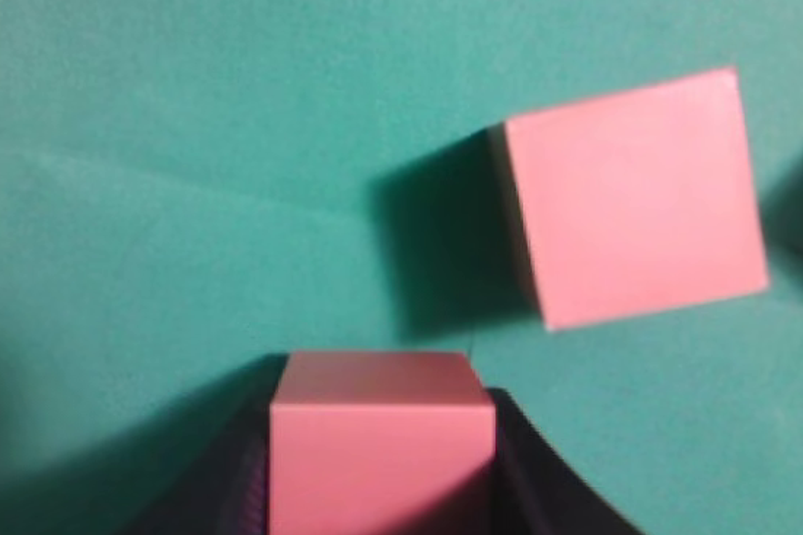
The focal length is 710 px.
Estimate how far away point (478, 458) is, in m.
0.095
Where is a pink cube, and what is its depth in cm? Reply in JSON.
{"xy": [382, 435], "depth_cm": 9.6}
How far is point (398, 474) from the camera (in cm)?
9.6
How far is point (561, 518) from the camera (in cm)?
7.9
